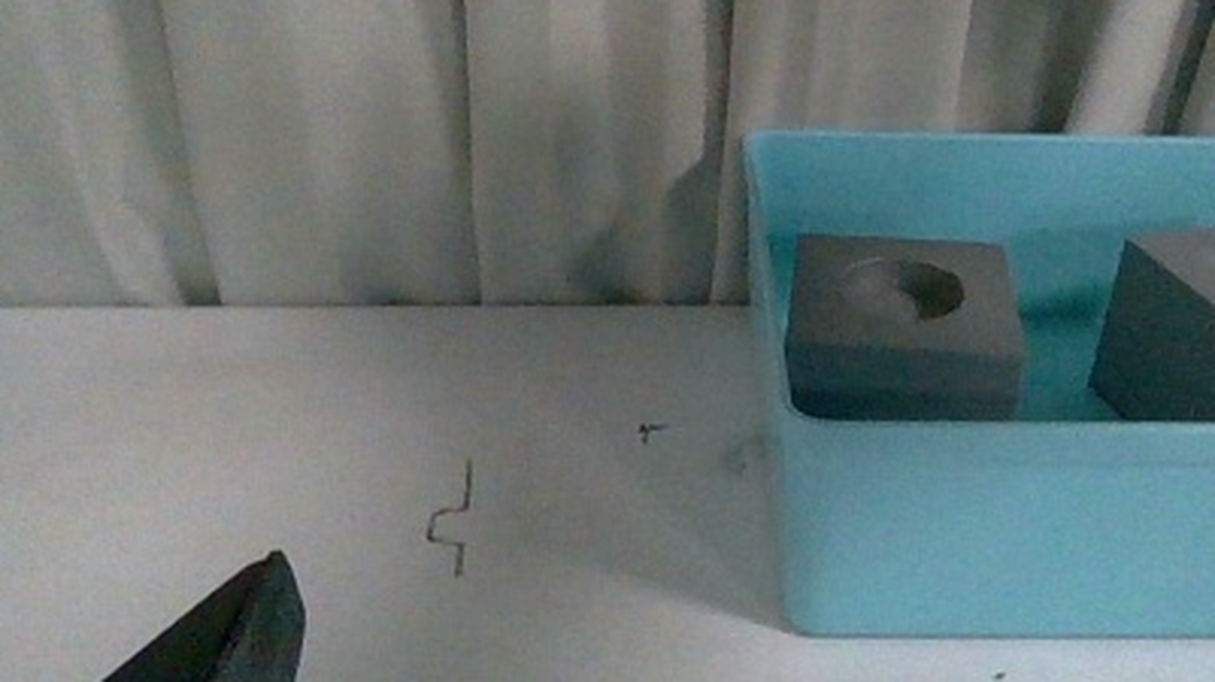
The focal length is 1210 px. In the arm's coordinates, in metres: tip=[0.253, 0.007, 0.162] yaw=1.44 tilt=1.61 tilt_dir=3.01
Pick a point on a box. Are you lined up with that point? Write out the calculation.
Box: pixel (1143, 538)
Where the gripper would land if it went straight down: below the picture
Error right in the picture ≈ 0.162 m
Error up in the picture ≈ 0.245 m
Picture right, in the arm's axes = (cos(yaw), sin(yaw)) = (cos(1.44), sin(1.44)) = (0.130, 0.991)
Picture up, in the arm's axes = (-sin(yaw), cos(yaw)) = (-0.991, 0.130)
Move = error right · picture right + error up · picture up = 0.162 · (0.130, 0.991) + 0.245 · (-0.991, 0.130) = (-0.222, 0.192) m
Target = tip + move = (0.253, 0.007) + (-0.222, 0.192) = (0.031, 0.199) m
Length of the move = √((-0.222)² + 0.192²) = 0.294 m
Lined up (within 0.02 m)? 0.294 ≥ 0.02, so no
